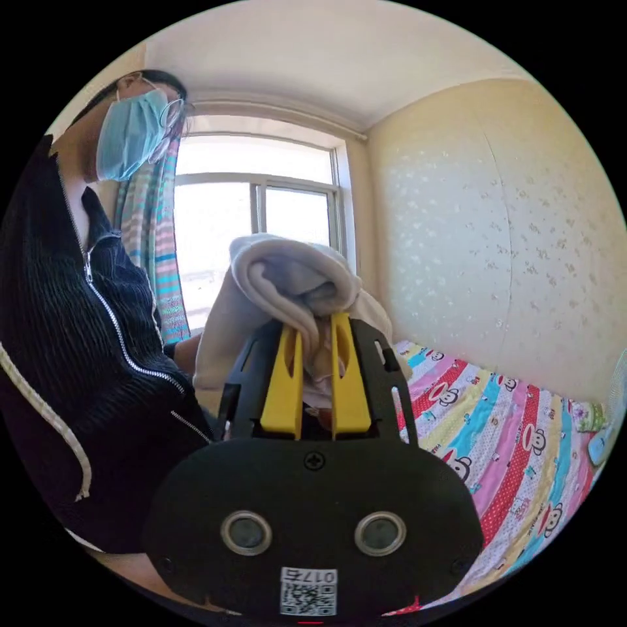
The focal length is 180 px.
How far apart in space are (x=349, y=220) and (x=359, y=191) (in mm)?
336

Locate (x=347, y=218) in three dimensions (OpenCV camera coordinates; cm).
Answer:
(34.6, -98.4, 162.0)

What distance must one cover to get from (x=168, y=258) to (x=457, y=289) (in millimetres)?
1986

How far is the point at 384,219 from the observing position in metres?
1.538

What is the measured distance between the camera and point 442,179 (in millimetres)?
929

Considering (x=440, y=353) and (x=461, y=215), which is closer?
(x=461, y=215)

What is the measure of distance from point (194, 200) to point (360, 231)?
58.63 inches

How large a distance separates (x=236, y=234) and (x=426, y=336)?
180.9cm

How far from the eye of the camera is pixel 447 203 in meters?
0.975

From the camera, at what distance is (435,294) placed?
126.0 cm

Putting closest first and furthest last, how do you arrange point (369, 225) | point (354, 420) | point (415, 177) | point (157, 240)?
point (354, 420) < point (157, 240) < point (415, 177) < point (369, 225)

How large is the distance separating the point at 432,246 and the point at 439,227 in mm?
165

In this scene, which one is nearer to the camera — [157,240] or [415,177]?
[157,240]

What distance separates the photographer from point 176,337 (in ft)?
3.357

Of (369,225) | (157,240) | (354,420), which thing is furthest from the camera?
(369,225)

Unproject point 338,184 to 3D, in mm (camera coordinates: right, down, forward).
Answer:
(276, -1386, 1580)

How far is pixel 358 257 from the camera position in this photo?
65.14 inches

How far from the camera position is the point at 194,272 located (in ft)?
3.967

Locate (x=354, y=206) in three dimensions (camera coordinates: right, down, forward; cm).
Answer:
(40.5, -107.5, 152.6)

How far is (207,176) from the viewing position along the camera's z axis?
3.523 ft

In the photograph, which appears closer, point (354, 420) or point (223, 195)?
point (354, 420)

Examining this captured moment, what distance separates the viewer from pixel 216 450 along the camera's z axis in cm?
4.4

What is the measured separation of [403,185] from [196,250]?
1.833 meters
